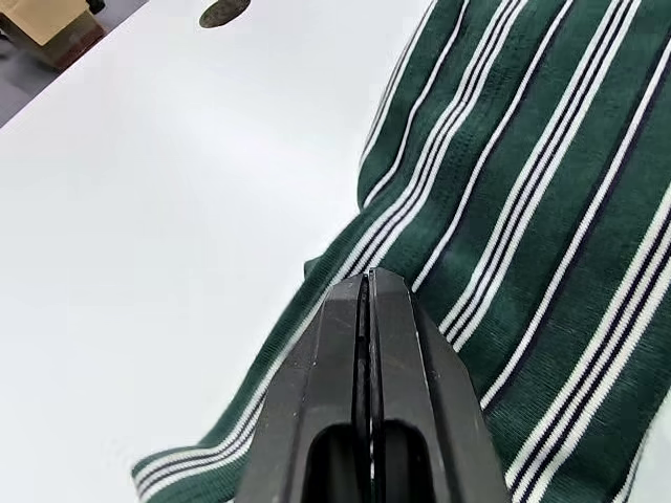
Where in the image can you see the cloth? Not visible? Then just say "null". (525, 209)
